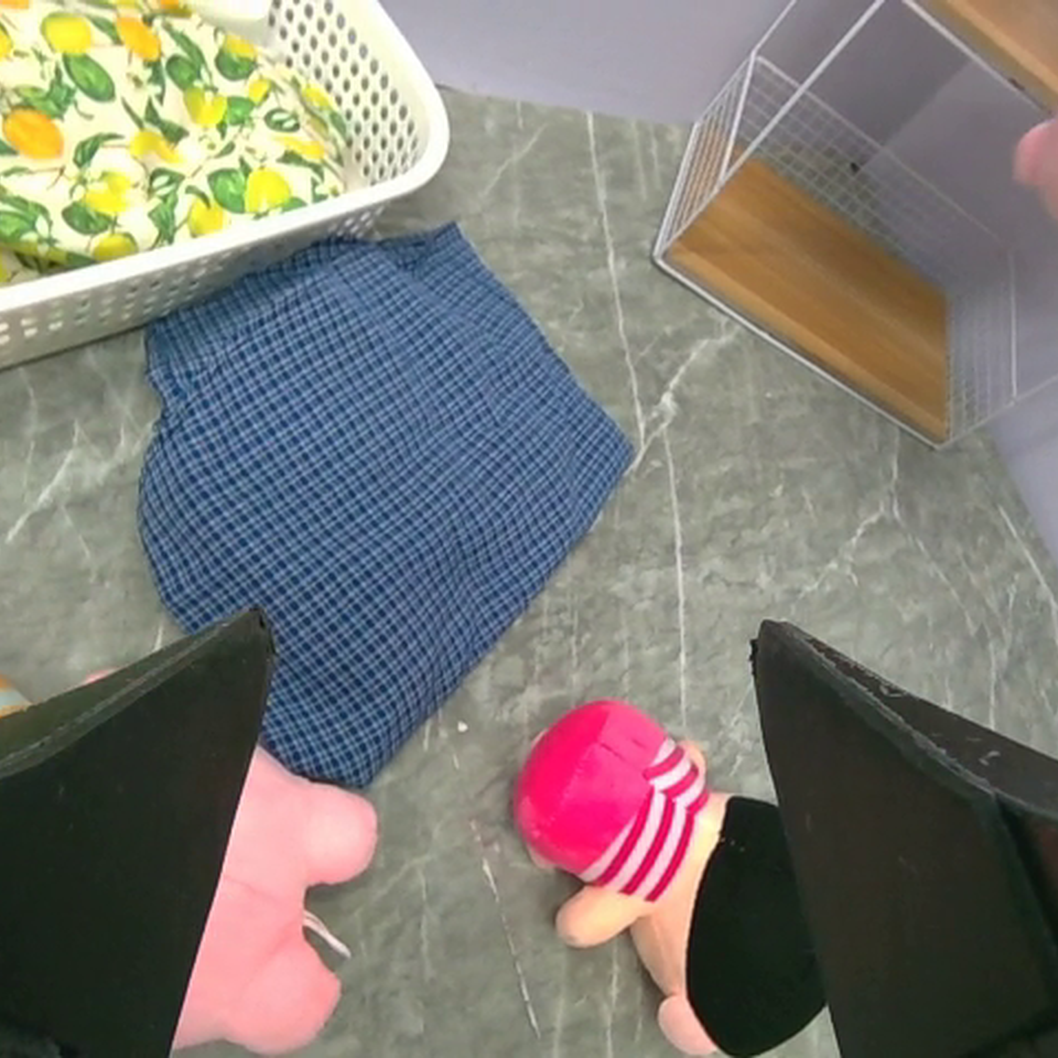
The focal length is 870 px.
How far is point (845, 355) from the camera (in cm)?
70.8
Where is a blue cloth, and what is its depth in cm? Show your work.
Pixel: (380, 461)
Edge pixels: (211, 299), (489, 647)
Apparent size = √((489 - 211)² + (647 - 299)²) = 445 px
Physical size ≈ 22.8 cm
Depth = focal length × physical size / apparent size = 870 × 22.8 / 445 = 44.6 cm
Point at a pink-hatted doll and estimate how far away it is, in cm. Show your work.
Pixel: (677, 860)
Edge pixels: (536, 746), (816, 1014)
Apparent size = √((816 - 536)² + (1014 - 746)²) = 388 px
Physical size ≈ 17.5 cm
Depth = focal length × physical size / apparent size = 870 × 17.5 / 388 = 39.2 cm
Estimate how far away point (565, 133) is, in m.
0.673
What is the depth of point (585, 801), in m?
0.389
